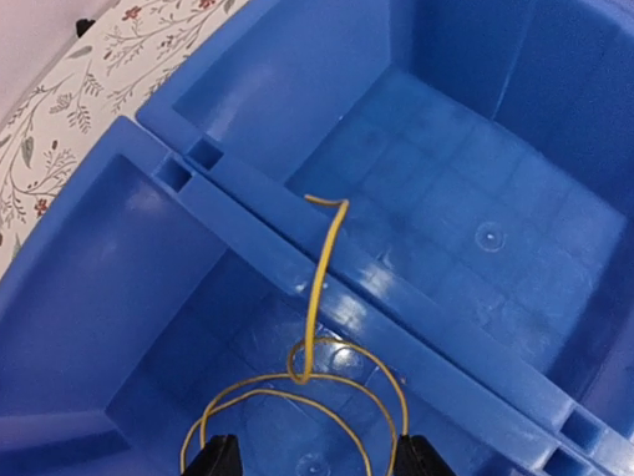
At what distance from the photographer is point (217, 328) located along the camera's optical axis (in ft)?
0.715

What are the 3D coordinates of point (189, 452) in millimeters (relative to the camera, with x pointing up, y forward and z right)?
(-115, 201, -68)

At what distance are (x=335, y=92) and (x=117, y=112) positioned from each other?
0.169m

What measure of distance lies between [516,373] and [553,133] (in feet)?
0.523

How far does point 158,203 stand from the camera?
16.0 centimetres

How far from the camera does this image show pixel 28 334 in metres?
0.135

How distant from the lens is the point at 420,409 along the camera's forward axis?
191 mm

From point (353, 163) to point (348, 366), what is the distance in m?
0.112

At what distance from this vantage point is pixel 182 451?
0.656 feet

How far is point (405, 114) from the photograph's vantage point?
9.56 inches

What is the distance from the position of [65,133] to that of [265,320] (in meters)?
0.223

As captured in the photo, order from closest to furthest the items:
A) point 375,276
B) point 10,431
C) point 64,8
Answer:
point 375,276 → point 10,431 → point 64,8

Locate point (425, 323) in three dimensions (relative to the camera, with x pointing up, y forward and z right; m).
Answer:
(-0.021, 0.103, 0.027)

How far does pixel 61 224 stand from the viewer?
124 millimetres

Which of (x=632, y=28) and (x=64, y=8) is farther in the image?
(x=64, y=8)

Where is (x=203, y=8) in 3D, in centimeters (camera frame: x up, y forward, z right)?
(18.7, 30.3, -9.2)

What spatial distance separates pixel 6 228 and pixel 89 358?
0.578 feet

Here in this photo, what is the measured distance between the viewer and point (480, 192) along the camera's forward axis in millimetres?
223

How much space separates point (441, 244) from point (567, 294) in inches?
2.98

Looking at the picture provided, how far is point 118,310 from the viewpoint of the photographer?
0.178m

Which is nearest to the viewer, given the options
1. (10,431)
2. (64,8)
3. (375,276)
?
(375,276)

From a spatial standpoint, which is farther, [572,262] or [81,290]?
[572,262]

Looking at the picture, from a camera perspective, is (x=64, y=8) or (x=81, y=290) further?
(x=64, y=8)
